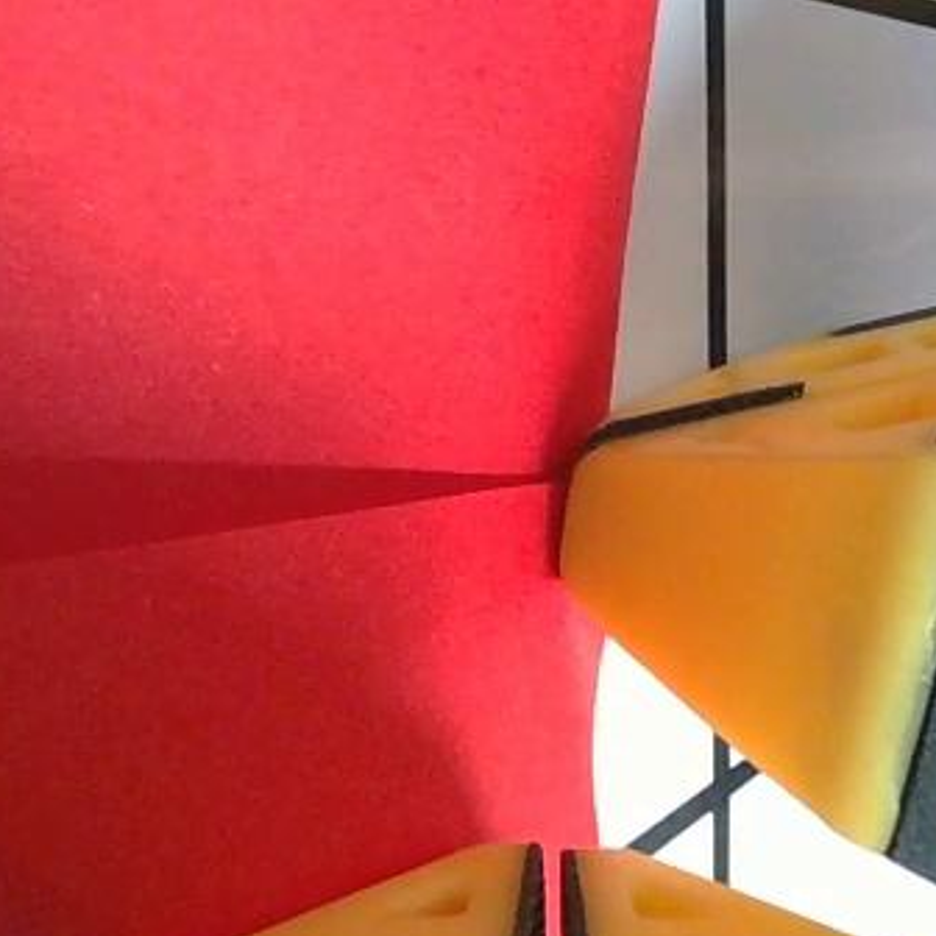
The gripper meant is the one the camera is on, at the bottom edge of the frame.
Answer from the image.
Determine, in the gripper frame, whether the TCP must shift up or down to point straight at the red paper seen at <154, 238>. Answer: up
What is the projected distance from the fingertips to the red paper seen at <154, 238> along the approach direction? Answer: about 0.6 cm
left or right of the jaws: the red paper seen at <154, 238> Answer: left
